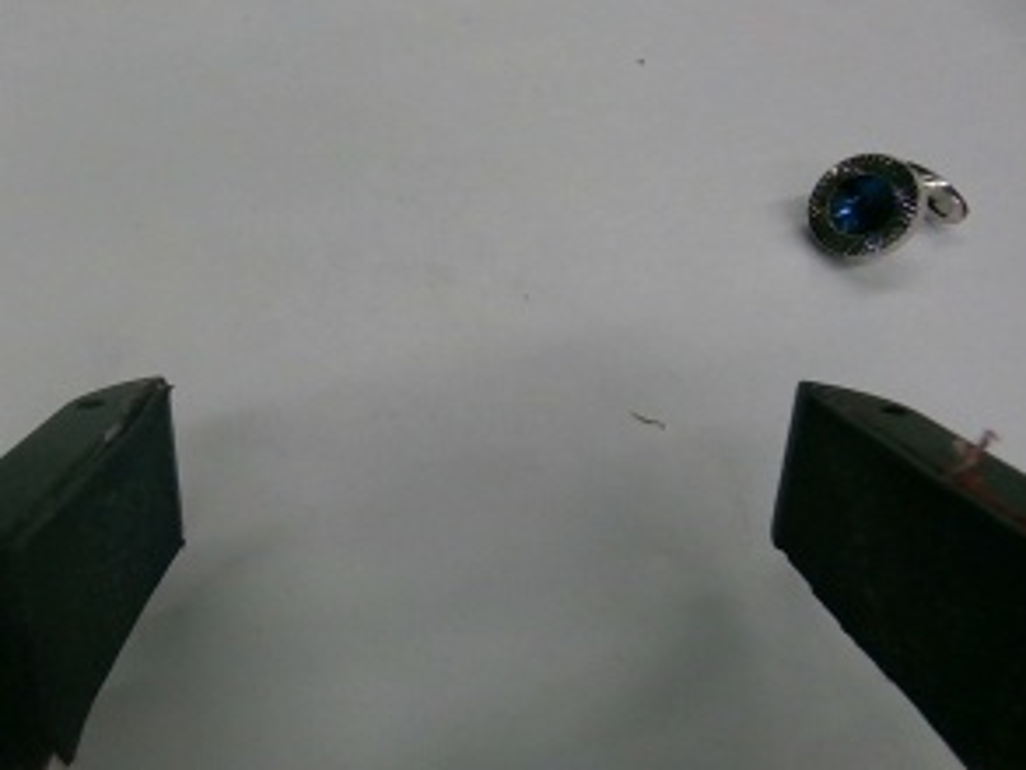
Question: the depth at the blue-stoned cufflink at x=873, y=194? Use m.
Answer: 0.136

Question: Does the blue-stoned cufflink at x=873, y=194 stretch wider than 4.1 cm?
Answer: no

